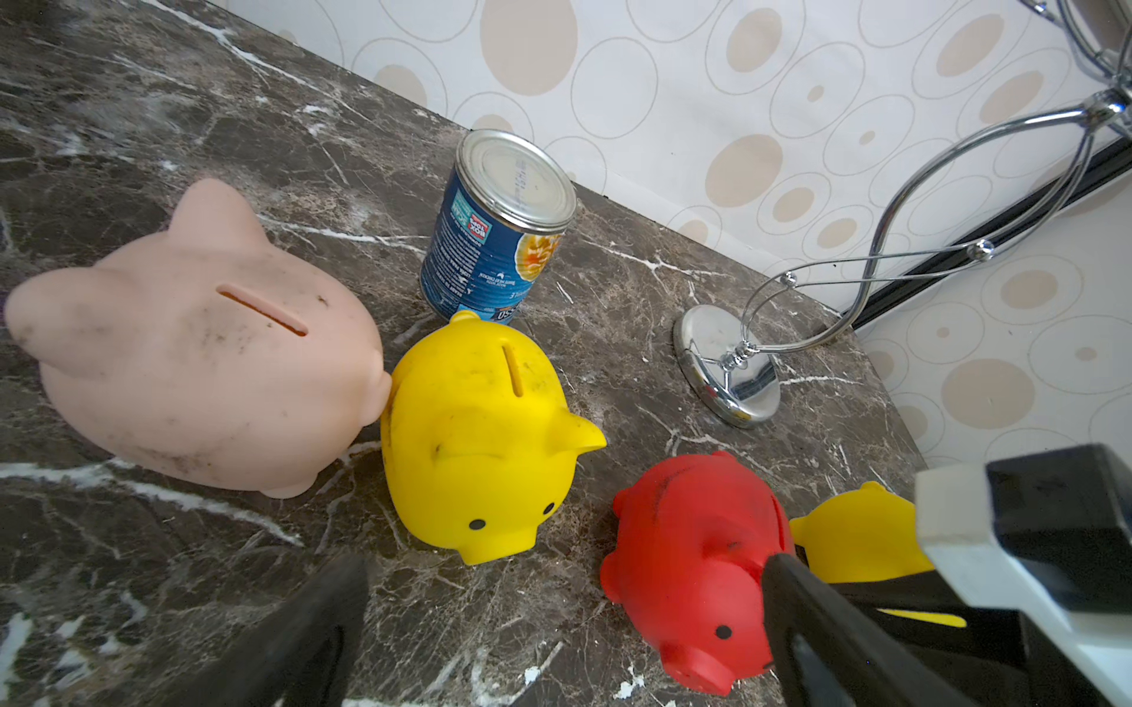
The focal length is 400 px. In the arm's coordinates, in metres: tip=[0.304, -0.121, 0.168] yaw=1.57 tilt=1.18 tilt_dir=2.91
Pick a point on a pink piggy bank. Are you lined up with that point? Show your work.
Pink piggy bank: pixel (201, 354)
Where the gripper would land if lowered vertically: (412, 631)
Offset right in the picture ≈ -0.107 m
Offset up in the picture ≈ 0.066 m
Picture right, in the arm's axes = (cos(yaw), sin(yaw)) = (cos(1.57), sin(1.57)) = (0.001, 1.000)
Picture up, in the arm's axes = (-sin(yaw), cos(yaw)) = (-1.000, 0.001)
Move = offset right · picture right + offset up · picture up = -0.107 · (0.001, 1.000) + 0.066 · (-1.000, 0.001) = (-0.066, -0.107) m
New position = tip + move = (0.304, -0.121) + (-0.066, -0.107) = (0.238, -0.228) m
Distance to move = √((-0.066)² + (-0.107)²) = 0.126 m
Lined up (within 0.02 m)? 0.126 ≥ 0.02, so no
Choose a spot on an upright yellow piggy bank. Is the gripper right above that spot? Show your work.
Upright yellow piggy bank: pixel (484, 428)
Where the gripper would land if lowered vertically: (412, 631)
Offset right in the picture ≈ -0.006 m (measured parallel to the ground, though from here the point appears right of the landing spot)
Offset up in the picture ≈ 0.060 m
Picture right, in the arm's axes = (cos(yaw), sin(yaw)) = (cos(1.57), sin(1.57)) = (0.001, 1.000)
Picture up, in the arm's axes = (-sin(yaw), cos(yaw)) = (-1.000, 0.001)
Move = offset right · picture right + offset up · picture up = -0.006 · (0.001, 1.000) + 0.060 · (-1.000, 0.001) = (-0.060, -0.006) m
New position = tip + move = (0.304, -0.121) + (-0.060, -0.006) = (0.244, -0.127) m
Distance to move = √((-0.060)² + (-0.006)²) = 0.060 m
Lined up (within 0.02 m)? 0.060 ≥ 0.02, so no
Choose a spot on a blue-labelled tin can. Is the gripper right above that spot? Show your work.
Blue-labelled tin can: pixel (496, 234)
Where the gripper would land if lowered vertically: (412, 631)
Offset right in the picture ≈ -0.011 m (measured parallel to the ground, though from here the point appears right of the landing spot)
Offset up in the picture ≈ 0.186 m
Picture right, in the arm's axes = (cos(yaw), sin(yaw)) = (cos(1.57), sin(1.57)) = (0.001, 1.000)
Picture up, in the arm's axes = (-sin(yaw), cos(yaw)) = (-1.000, 0.001)
Move = offset right · picture right + offset up · picture up = -0.011 · (0.001, 1.000) + 0.186 · (-1.000, 0.001) = (-0.186, -0.011) m
New position = tip + move = (0.304, -0.121) + (-0.186, -0.011) = (0.118, -0.132) m
Distance to move = √((-0.186)² + (-0.011)²) = 0.186 m
Lined up (within 0.02 m)? 0.186 ≥ 0.02, so no
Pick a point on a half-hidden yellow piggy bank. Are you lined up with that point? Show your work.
Half-hidden yellow piggy bank: pixel (859, 537)
Where the gripper would land if lowered vertically: (412, 631)
Offset right in the picture ≈ 0.327 m
Offset up in the picture ≈ 0.064 m
Picture right, in the arm's axes = (cos(yaw), sin(yaw)) = (cos(1.57), sin(1.57)) = (0.001, 1.000)
Picture up, in the arm's axes = (-sin(yaw), cos(yaw)) = (-1.000, 0.001)
Move = offset right · picture right + offset up · picture up = 0.327 · (0.001, 1.000) + 0.064 · (-1.000, 0.001) = (-0.064, 0.327) m
New position = tip + move = (0.304, -0.121) + (-0.064, 0.327) = (0.240, 0.206) m
Distance to move = √((-0.064)² + 0.327²) = 0.333 m
Lined up (within 0.02 m)? 0.333 ≥ 0.02, so no
